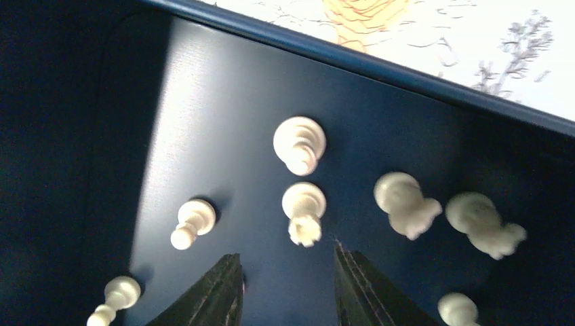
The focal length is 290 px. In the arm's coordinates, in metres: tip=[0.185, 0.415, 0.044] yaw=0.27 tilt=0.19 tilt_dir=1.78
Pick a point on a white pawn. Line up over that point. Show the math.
White pawn: at (472, 214)
Where the gripper would land: (294, 223)
Error right in the image ≈ 0.068 m
Error up in the image ≈ 0.009 m
Image right, in the arm's axes = (cos(yaw), sin(yaw)) = (cos(0.27), sin(0.27)) = (0.964, 0.267)
Image up, in the arm's axes = (-sin(yaw), cos(yaw)) = (-0.267, 0.964)
Move = error right * image right + error up * image up = 0.068 * (0.964, 0.267) + 0.009 * (-0.267, 0.964) = (0.063, 0.027) m
New position = tip + move = (0.185, 0.415) + (0.063, 0.027) = (0.248, 0.442) m
Length of the move = sqrt(0.063^2 + 0.027^2) = 0.069 m
Lined up already (within 0.02 m)? 0.069 >= 0.02, so no
